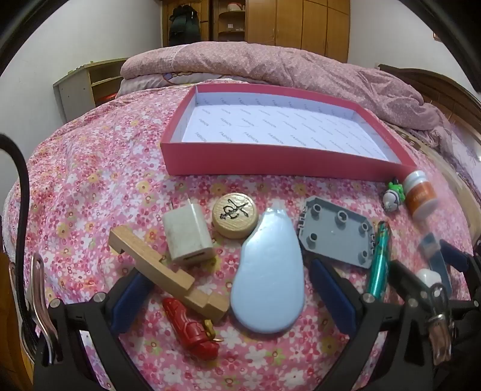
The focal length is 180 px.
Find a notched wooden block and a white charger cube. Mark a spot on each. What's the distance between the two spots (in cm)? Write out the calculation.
Notched wooden block: at (162, 268), depth ≈ 8.5 cm
White charger cube: at (188, 238), depth ≈ 9.5 cm
Gap in the image plane ≈ 1.9 cm
Depth gap = 9.5 − 8.5 = 1.0 cm
Distance = √(gap in the image plane² + depth gap²) = √(1.9² + 1.0²) = 2.1 cm
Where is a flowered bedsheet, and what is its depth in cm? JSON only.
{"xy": [90, 180], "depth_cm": 13.7}
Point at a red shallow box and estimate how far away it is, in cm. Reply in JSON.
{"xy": [271, 162], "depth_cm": 13.8}
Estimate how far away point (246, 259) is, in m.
0.099
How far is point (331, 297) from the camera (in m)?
0.076
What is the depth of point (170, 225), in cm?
10.0
